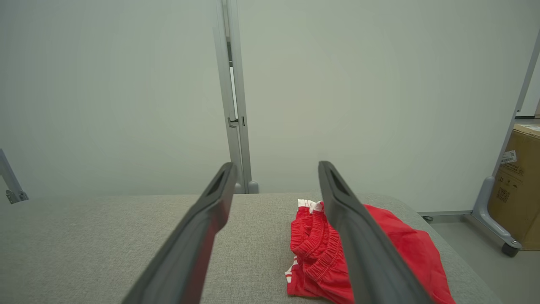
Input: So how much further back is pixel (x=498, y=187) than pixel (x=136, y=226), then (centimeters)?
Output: about 40.5 cm
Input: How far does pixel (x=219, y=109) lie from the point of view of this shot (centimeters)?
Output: about 67.4 cm
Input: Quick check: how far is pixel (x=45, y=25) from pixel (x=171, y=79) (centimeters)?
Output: about 40.8 cm
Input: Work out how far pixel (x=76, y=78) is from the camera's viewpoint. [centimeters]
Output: about 63.2 cm
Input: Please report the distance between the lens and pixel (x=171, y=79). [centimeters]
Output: about 64.1 cm
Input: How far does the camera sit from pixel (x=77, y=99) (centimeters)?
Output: about 65.4 cm
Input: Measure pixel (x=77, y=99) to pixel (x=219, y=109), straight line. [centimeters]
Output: about 46.8 cm
